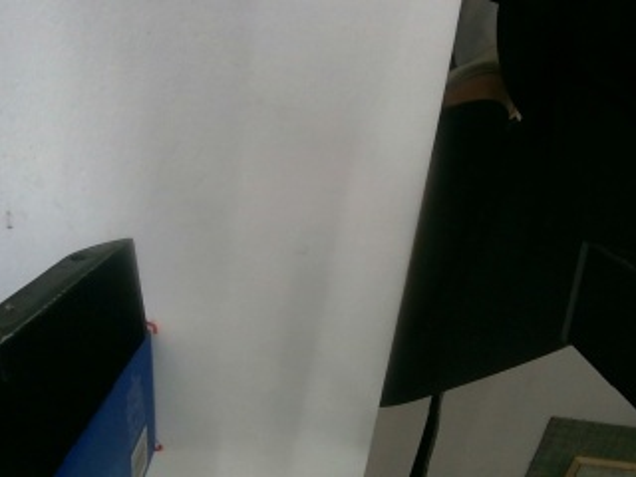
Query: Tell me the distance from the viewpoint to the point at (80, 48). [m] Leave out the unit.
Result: 0.202
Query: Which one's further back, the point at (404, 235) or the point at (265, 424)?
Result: point at (265, 424)
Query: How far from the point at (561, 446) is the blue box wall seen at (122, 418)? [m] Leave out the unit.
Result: 1.270
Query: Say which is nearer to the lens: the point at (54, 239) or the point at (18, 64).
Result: point at (18, 64)
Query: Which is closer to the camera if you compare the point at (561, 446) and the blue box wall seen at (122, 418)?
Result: blue box wall seen at (122, 418)
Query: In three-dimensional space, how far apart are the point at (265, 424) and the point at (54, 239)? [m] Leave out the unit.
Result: 0.171
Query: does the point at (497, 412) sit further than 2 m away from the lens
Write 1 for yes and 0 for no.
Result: 0
